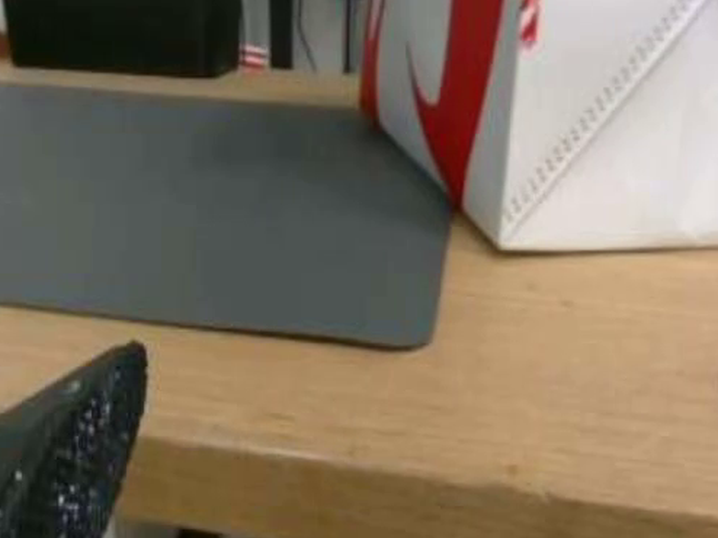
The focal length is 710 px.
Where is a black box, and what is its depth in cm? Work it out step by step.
Pixel: (111, 21)
Edge pixels: (6, 15), (239, 27)
Span in pixels = sqrt((239 - 6)^2 + (27 - 15)^2) = 233 px
Actual span ≈ 24.0 cm
Depth = focal length * actual span / span in pixels = 710 * 24.0 / 233 = 73.1 cm
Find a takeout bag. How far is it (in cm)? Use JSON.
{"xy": [634, 9], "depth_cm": 30.3}
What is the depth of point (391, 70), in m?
0.445
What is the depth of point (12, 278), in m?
0.277
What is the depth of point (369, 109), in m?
0.541
